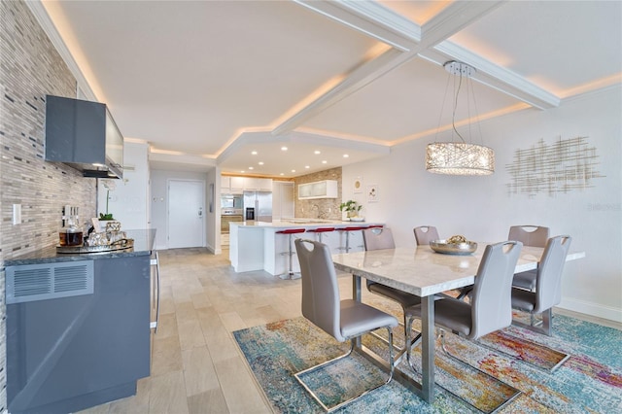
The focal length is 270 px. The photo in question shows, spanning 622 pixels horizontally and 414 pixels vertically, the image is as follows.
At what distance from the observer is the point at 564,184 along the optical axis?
318 cm

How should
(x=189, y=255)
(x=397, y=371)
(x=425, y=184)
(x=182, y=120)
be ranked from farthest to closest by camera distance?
(x=189, y=255)
(x=425, y=184)
(x=182, y=120)
(x=397, y=371)

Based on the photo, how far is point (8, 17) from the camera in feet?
4.62

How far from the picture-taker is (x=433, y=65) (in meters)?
2.46

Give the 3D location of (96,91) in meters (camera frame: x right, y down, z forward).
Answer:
(-2.36, -1.27, 2.97)

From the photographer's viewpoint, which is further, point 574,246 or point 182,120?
point 182,120

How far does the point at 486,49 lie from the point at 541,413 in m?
2.60

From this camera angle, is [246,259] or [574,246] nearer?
[574,246]

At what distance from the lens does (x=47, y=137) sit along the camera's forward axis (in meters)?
1.77

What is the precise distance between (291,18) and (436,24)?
1.00 metres

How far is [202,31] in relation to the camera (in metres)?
2.00

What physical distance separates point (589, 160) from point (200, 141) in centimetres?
569

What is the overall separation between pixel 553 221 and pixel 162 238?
817 cm

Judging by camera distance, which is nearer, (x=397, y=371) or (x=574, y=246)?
(x=397, y=371)

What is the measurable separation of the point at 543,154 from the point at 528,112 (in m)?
0.59

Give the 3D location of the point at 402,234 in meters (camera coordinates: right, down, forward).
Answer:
(1.78, 0.54, 5.22)

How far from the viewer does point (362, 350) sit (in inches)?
85.3

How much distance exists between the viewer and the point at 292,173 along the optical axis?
811 cm

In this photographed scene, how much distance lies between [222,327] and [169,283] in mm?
1972

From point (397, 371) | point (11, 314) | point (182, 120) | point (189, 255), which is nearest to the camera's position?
point (11, 314)

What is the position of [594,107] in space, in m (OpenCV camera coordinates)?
(3.12, -1.10, 2.97)

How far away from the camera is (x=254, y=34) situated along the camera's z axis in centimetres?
203

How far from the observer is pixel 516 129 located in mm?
3605
